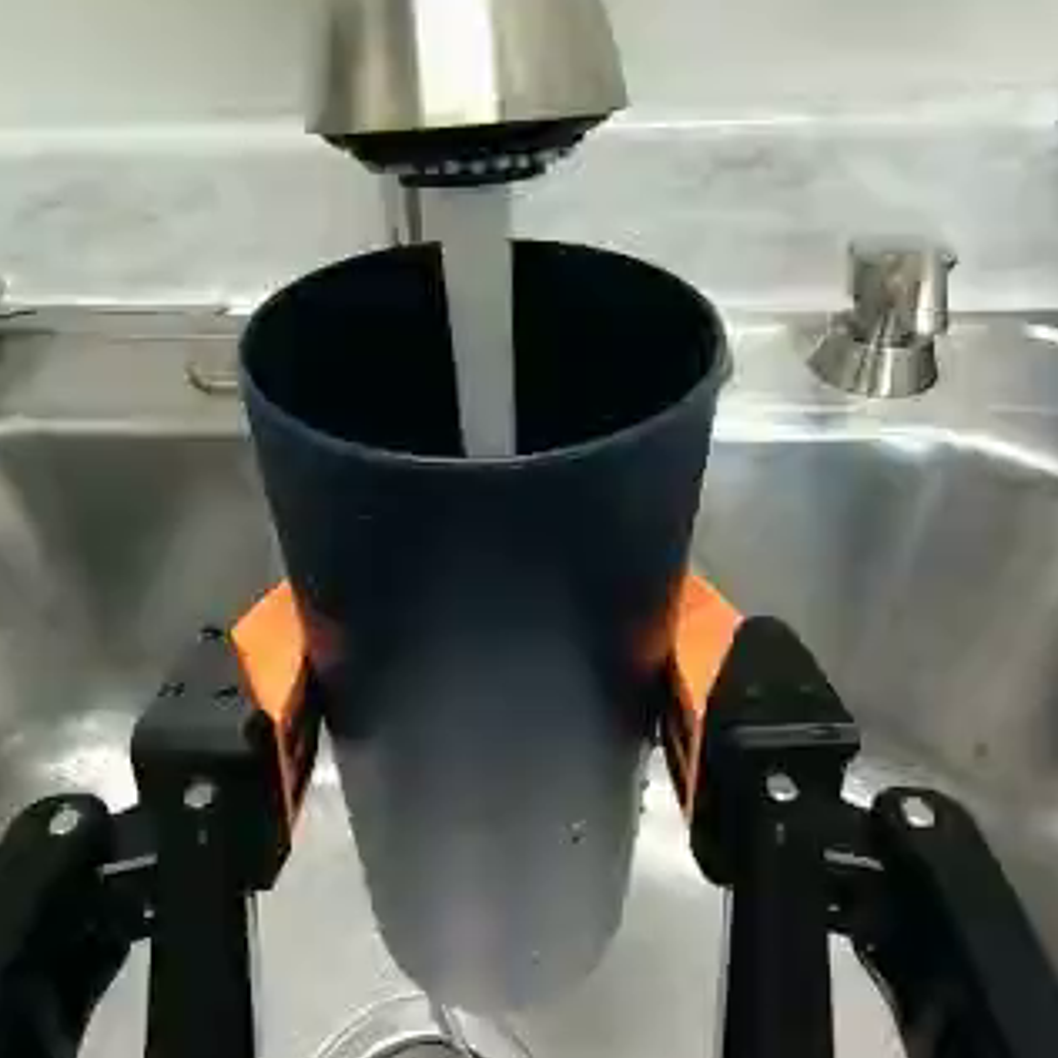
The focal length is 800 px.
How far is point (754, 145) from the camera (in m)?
0.40
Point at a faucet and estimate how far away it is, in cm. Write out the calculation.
Location: (872, 349)
Edge pixels: (867, 397), (898, 239)
Size in pixels = √((898 − 867)² + (397 − 239)²) = 161 px
Real size ≈ 6.7 cm
Distance = focal length × real size / size in pixels = 800 × 6.7 / 161 = 33.3 cm
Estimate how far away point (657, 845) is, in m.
0.40
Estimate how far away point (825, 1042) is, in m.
0.09
